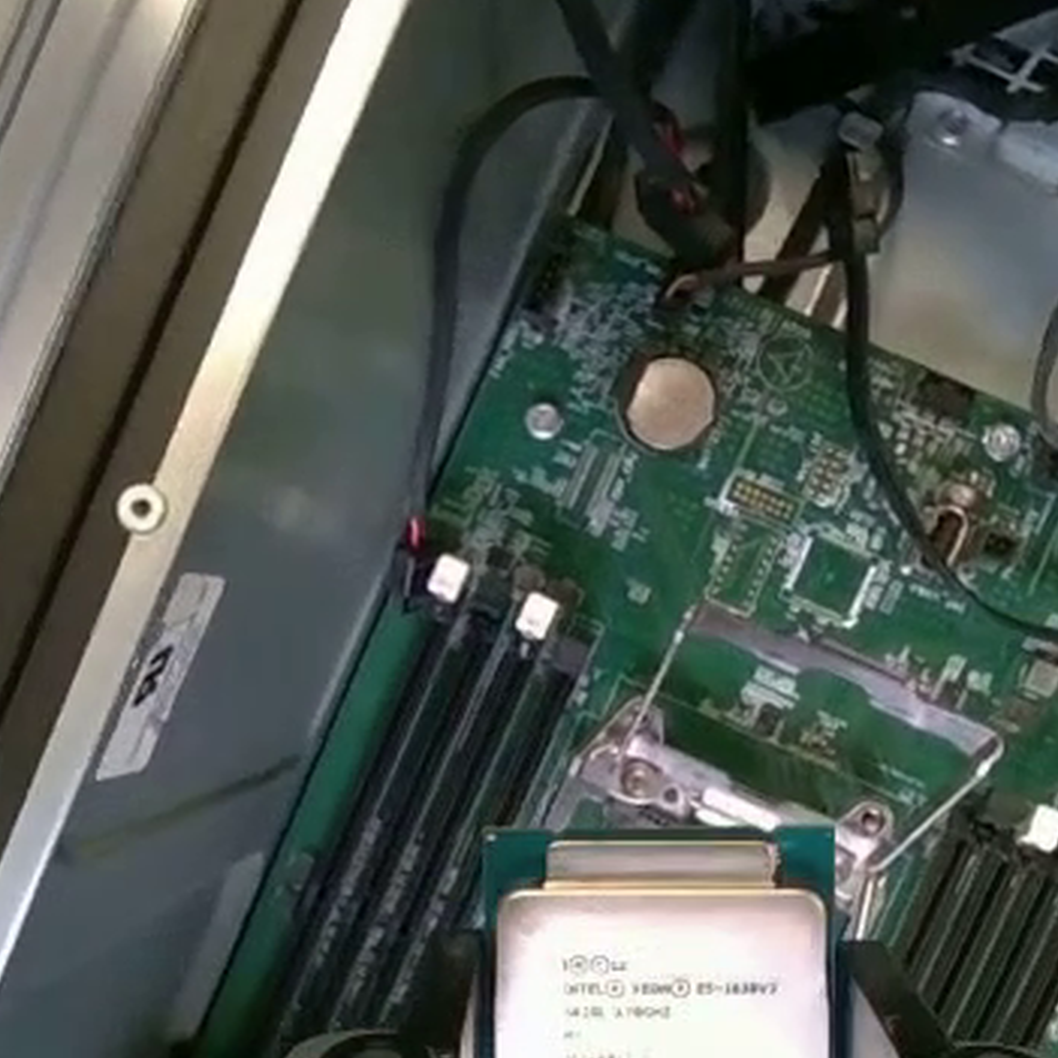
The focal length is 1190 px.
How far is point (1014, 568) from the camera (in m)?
0.26
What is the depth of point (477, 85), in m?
0.18
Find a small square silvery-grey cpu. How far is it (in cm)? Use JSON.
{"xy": [661, 990], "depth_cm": 13.9}
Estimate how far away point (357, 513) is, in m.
0.22
